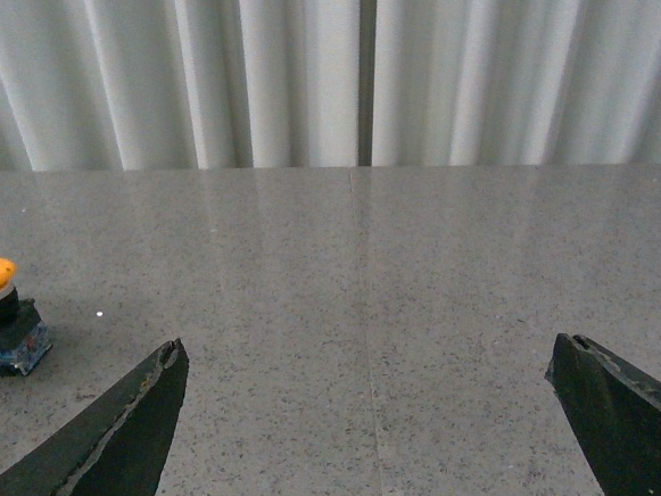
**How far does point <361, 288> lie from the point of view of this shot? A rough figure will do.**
Approximately 40cm.

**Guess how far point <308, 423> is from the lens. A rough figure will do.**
Somewhere near 27cm.

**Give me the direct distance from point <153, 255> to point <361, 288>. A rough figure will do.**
They're about 21cm apart.

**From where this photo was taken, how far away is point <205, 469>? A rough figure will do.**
Approximately 25cm.

